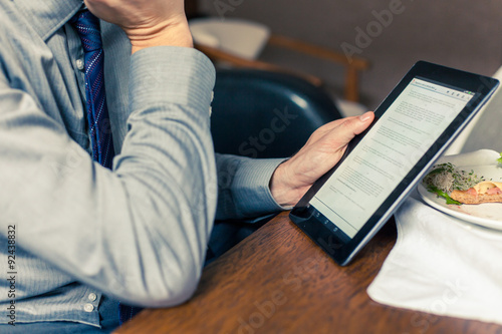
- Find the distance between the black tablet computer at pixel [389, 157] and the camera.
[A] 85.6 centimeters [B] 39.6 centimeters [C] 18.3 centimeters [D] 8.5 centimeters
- [A] 85.6 centimeters
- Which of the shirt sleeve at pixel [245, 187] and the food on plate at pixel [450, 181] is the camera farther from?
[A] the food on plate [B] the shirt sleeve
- [B] the shirt sleeve
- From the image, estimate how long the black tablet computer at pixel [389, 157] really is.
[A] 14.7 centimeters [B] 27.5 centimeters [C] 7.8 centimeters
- [B] 27.5 centimeters
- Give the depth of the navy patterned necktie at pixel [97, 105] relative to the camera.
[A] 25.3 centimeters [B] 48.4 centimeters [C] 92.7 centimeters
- [C] 92.7 centimeters
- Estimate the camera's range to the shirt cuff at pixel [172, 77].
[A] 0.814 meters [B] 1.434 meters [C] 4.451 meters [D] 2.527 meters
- [A] 0.814 meters
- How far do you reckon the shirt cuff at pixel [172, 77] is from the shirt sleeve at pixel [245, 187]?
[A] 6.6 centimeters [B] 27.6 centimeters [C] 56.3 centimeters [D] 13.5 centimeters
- [B] 27.6 centimeters
